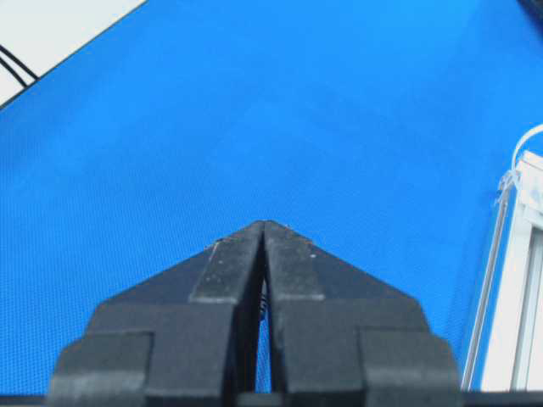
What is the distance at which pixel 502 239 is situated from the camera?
0.286 metres

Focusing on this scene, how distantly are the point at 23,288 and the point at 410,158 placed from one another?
0.225 metres

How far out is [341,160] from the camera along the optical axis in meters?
0.322

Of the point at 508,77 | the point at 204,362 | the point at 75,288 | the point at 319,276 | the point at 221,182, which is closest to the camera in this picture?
the point at 204,362

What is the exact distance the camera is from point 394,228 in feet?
0.973

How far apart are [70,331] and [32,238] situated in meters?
0.051

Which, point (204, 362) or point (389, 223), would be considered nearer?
point (204, 362)

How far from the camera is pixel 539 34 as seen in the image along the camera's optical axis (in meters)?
0.470

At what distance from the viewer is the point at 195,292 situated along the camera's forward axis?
10.0 centimetres

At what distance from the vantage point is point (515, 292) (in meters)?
0.254

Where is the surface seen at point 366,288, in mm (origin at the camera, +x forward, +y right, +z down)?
(99, 18, 14)

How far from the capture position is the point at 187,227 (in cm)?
27.1

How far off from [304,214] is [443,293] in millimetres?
80

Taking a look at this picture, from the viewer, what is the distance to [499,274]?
0.869 ft

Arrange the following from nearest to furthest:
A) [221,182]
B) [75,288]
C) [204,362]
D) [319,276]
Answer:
[204,362] < [319,276] < [75,288] < [221,182]

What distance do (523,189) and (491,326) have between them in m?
0.087

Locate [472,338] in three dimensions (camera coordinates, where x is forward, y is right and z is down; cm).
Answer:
(25.5, 9.5, 5.9)

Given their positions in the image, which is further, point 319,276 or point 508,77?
point 508,77

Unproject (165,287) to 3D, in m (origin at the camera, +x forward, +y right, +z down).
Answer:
(0.102, -0.019, 0.014)

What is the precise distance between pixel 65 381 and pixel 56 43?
31.0 centimetres

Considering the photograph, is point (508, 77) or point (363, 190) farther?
point (508, 77)

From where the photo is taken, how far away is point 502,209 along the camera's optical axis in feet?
1.014

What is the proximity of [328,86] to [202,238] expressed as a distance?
15.4 centimetres
